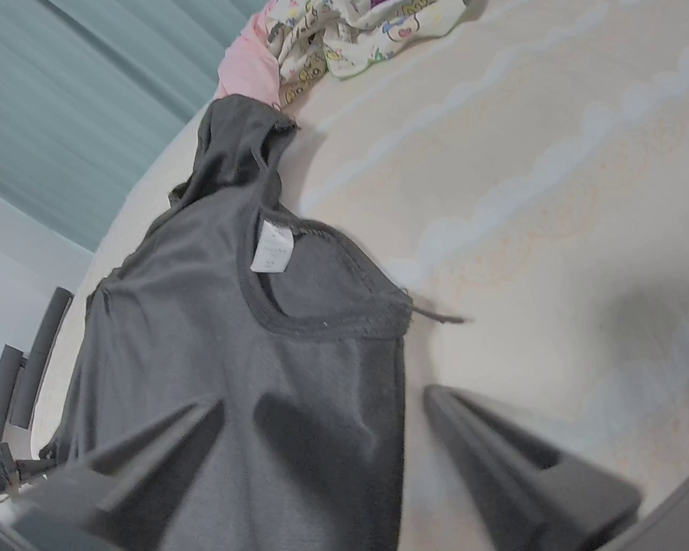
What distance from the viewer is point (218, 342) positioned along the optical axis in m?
0.146

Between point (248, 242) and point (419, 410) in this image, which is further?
point (248, 242)

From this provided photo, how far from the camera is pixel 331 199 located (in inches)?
6.01

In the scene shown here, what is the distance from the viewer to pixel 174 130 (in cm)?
138.1

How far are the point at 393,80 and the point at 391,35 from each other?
0.055m

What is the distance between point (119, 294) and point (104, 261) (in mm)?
536

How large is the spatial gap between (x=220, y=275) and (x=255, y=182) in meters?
0.084

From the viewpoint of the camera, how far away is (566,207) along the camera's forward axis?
79 mm

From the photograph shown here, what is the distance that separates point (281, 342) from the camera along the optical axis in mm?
121

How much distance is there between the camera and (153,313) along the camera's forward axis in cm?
22.1

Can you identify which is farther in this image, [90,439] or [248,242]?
[90,439]

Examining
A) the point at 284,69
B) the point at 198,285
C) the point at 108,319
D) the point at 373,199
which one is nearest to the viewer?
the point at 373,199

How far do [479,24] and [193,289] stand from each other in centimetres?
30.1

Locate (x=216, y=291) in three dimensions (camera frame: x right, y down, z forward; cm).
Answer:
(-8.4, 1.1, 17.0)

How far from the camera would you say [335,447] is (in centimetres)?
8.5

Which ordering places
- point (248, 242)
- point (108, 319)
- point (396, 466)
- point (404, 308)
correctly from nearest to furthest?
point (396, 466), point (404, 308), point (248, 242), point (108, 319)

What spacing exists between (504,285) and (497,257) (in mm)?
10

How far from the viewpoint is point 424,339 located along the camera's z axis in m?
0.090

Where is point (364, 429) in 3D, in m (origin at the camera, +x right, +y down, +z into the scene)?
(0.007, 0.050, 0.084)

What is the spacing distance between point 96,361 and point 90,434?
0.114 m

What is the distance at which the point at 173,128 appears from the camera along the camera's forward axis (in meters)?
1.367

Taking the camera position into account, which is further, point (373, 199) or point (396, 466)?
point (373, 199)

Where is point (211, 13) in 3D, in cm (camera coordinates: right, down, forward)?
(-63.2, -130.3, 92.3)
